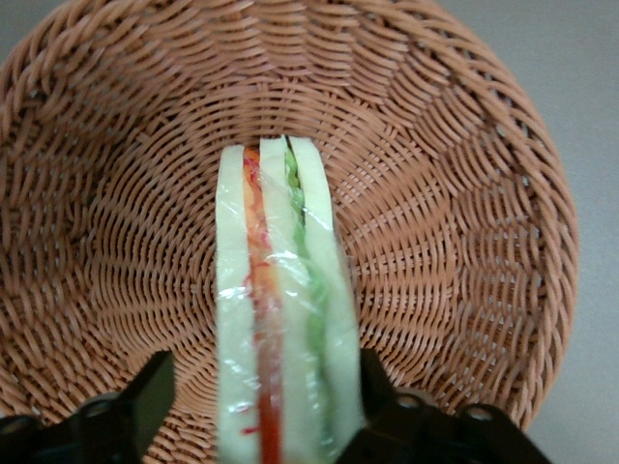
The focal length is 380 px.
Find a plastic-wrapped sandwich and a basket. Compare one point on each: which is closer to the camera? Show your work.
Plastic-wrapped sandwich: at (288, 400), depth ≈ 13.5 cm
Basket: at (126, 96), depth ≈ 18.3 cm
Depths: 13.5 < 18.3
Closer: plastic-wrapped sandwich
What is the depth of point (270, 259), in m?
0.143
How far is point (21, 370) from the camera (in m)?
0.195
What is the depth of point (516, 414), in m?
0.176
